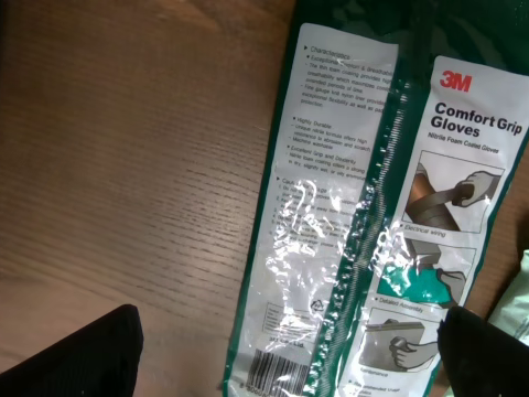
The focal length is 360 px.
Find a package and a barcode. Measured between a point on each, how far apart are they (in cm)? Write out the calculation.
Package: pixel (419, 78), depth ≈ 17.8 cm
Barcode: pixel (277, 378), depth ≈ 22.9 cm
Offset in the image plane ≈ 19.0 cm
Depth offset = 22.9 - 17.8 = 5.1 cm
Total distance = √(offset in the image plane² + depth offset²) = √(19.0² + 5.1²) = 19.7 cm
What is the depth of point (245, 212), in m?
0.216
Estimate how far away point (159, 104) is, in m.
0.201
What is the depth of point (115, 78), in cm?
19.9
